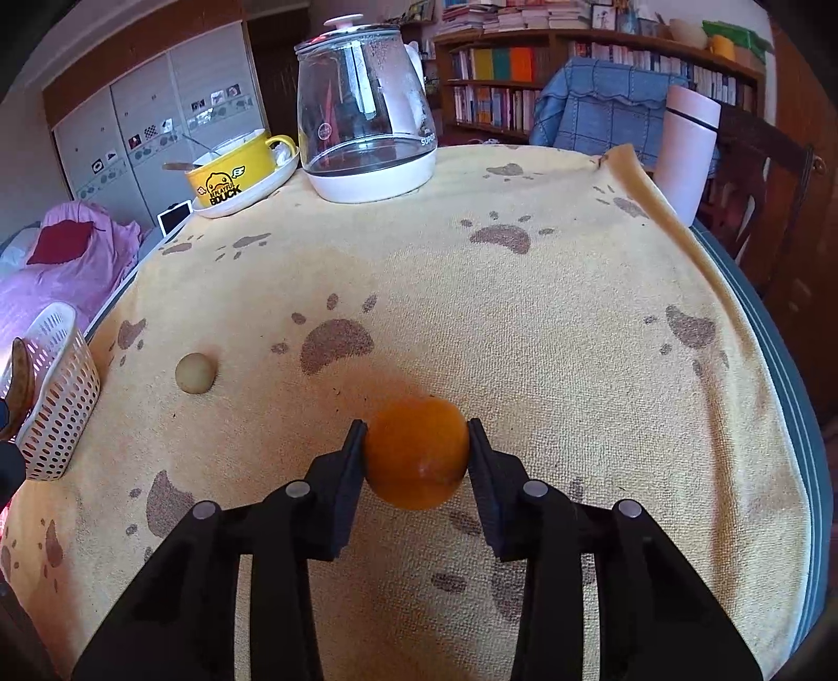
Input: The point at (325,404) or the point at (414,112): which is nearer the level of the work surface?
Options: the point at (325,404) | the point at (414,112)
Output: the point at (325,404)
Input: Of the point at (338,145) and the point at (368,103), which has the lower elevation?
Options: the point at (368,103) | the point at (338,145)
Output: the point at (338,145)
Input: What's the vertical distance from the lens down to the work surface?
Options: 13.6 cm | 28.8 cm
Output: 13.6 cm
